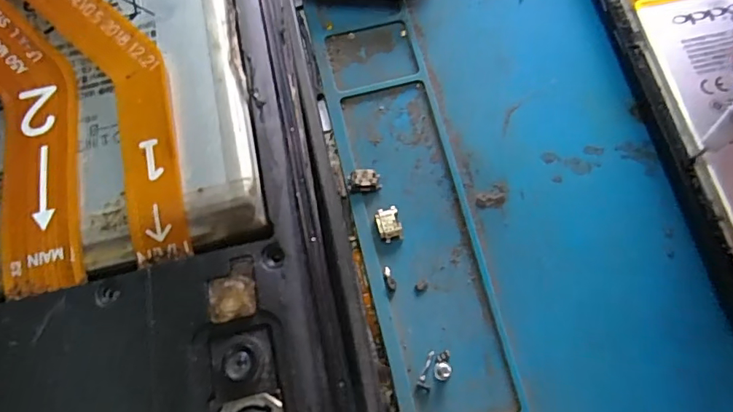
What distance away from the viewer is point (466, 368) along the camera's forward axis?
0.130 meters

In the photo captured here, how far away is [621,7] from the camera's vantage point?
0.152m

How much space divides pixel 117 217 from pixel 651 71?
14.8cm

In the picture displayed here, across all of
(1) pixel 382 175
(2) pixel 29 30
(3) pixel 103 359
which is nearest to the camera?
(3) pixel 103 359

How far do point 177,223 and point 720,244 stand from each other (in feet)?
0.449

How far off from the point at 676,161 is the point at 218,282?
0.134m

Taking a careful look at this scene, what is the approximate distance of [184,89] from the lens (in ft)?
0.265

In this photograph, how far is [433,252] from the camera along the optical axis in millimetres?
140

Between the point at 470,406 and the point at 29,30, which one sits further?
the point at 470,406

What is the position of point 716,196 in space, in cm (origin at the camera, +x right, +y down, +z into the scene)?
(9.6, -0.3, 13.3)

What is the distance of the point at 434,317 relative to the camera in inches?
5.28

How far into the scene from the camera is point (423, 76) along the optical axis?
0.155 m

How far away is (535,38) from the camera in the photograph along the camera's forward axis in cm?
15.8

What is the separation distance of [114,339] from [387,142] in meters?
0.100

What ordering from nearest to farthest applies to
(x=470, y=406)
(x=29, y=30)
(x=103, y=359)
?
1. (x=103, y=359)
2. (x=29, y=30)
3. (x=470, y=406)

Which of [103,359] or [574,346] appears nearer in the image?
[103,359]

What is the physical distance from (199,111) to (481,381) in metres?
0.098

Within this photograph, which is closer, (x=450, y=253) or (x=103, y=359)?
(x=103, y=359)

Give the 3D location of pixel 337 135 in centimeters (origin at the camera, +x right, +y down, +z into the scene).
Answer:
(-0.9, -2.2, 15.2)

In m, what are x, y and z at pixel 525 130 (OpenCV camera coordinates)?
(0.049, -0.023, 0.149)

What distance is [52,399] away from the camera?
6.6cm

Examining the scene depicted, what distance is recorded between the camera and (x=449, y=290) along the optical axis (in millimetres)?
136

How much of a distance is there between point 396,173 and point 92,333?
0.313 ft
